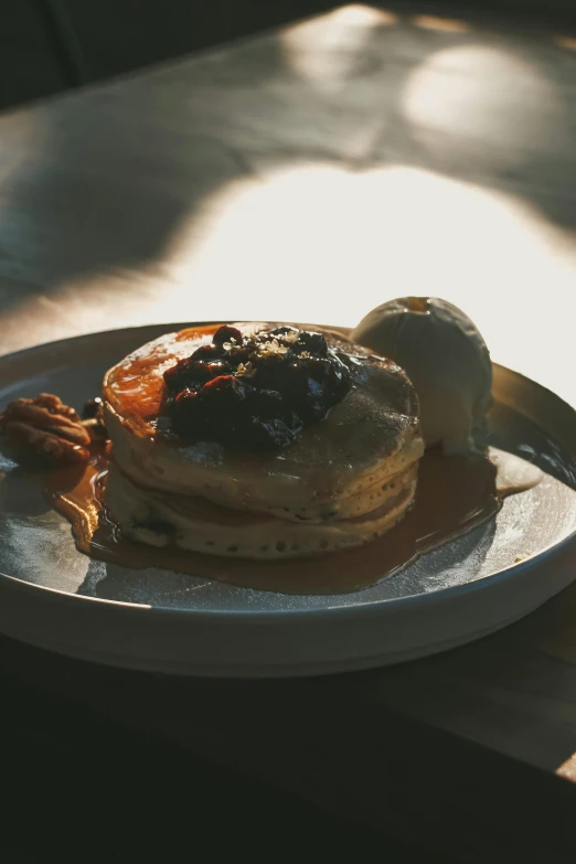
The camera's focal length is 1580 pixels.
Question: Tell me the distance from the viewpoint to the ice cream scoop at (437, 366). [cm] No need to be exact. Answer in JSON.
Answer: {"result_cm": 60}

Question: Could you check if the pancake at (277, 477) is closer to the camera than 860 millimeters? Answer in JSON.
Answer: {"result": true}

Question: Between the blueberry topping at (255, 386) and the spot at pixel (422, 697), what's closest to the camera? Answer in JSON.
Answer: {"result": "spot at pixel (422, 697)"}

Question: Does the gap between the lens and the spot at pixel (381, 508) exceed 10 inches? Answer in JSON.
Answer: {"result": true}

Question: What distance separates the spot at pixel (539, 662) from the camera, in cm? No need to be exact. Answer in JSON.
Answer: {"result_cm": 46}

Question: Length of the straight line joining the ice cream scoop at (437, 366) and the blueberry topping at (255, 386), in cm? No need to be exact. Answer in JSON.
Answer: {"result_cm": 10}

